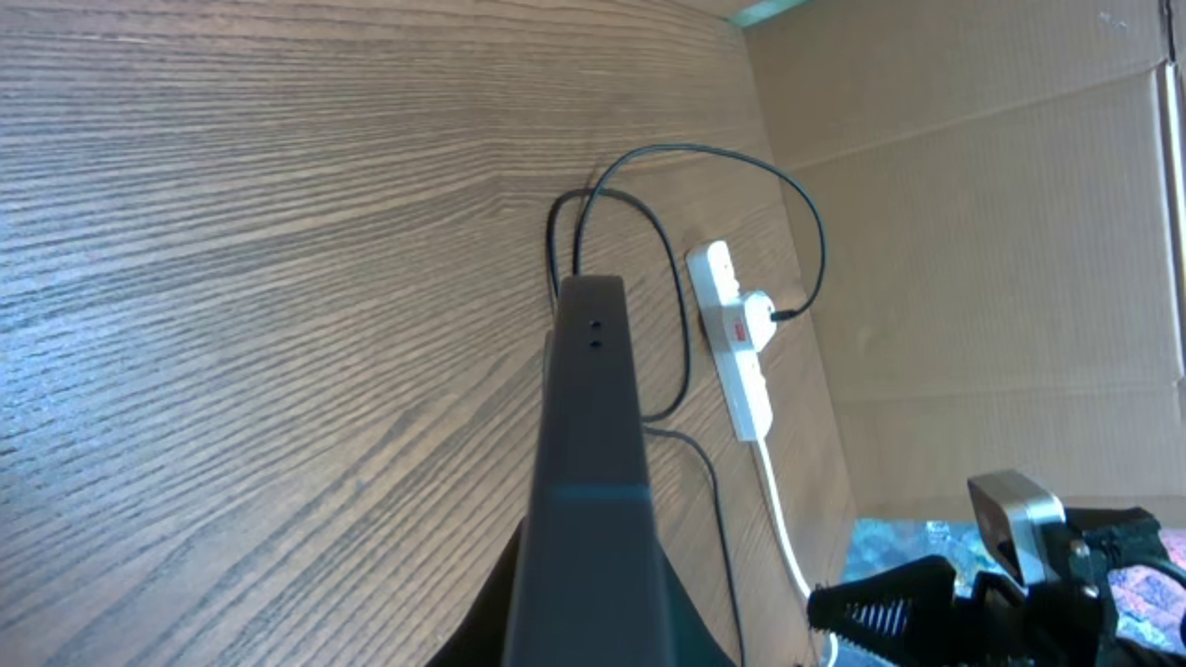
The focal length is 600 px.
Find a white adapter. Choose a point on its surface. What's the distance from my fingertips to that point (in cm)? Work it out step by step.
Where the fingertips would meet: at (588, 547), depth ~ 9.5 cm
White adapter: at (734, 312), depth ~ 56.6 cm
Ahead = object depth - fingertip depth = 56.6 - 9.5 = 47.1 cm
Right of the fingertips ~ 13.2 cm
Down from the fingertips ~ -5.5 cm
Distance = sqrt(ahead**2 + right**2 + down**2) = sqrt(47.1**2 + 13.2**2 + (-5.5)**2) = 49.2 cm
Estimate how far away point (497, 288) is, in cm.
35.8
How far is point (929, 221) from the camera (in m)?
0.811
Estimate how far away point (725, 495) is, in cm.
57.9
